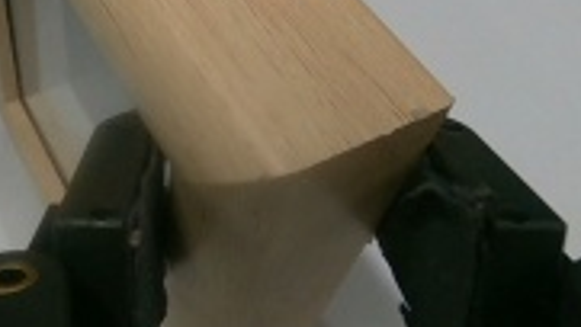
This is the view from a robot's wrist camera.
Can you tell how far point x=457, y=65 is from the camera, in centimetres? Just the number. 27.6
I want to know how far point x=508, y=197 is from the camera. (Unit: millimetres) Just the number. 80
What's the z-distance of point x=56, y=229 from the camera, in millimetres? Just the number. 69
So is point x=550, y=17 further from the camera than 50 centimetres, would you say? no
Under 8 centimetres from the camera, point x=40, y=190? no
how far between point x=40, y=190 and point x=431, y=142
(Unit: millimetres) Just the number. 145
